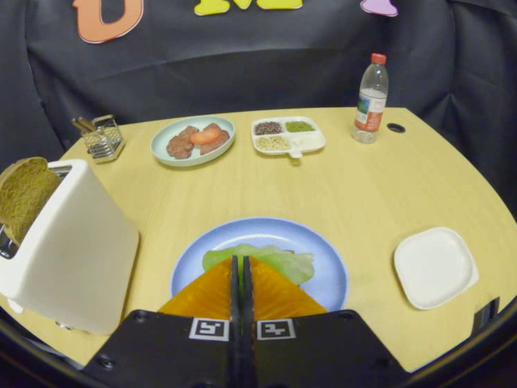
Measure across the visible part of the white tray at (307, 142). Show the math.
Actual size ≈ 16.6 cm
Edge pixels: (251, 137), (324, 137)
Size in pixels = 324 - 251 = 73 px
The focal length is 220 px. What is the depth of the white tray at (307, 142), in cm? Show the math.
Depth = focal length × actual size / size in pixels = 220 × 16.6 / 73 = 50.0 cm
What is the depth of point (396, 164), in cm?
41.0
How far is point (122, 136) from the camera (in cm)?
60.2
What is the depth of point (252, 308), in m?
0.08
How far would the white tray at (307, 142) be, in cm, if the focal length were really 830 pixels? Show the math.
Depth = focal length × actual size / size in pixels = 830 × 16.6 / 73 = 188.7 cm
